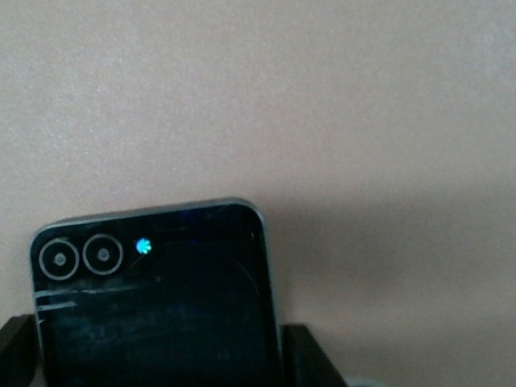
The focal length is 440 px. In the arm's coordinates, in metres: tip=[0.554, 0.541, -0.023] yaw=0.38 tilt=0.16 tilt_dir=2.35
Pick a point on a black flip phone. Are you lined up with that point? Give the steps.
Black flip phone: pixel (155, 328)
Where the gripper would land: (163, 331)
Gap right in the image ≈ 0.002 m
Gap up in the image ≈ 0.011 m
Image right, in the arm's axes = (cos(yaw), sin(yaw)) = (cos(0.38), sin(0.38)) = (0.929, 0.371)
Image up, in the arm's axes = (-sin(yaw), cos(yaw)) = (-0.371, 0.929)
Move = gap right × image right + gap up × image up = 0.002 × (0.929, 0.371) + 0.011 × (-0.371, 0.929) = (-0.002, 0.011) m
Goal = tip + move = (0.554, 0.541) + (-0.002, 0.011) = (0.552, 0.552) m
Distance to move = √((-0.002)² + 0.011²) = 0.011 m
Lined up (within 0.02 m)? 0.011 < 0.02, so yes
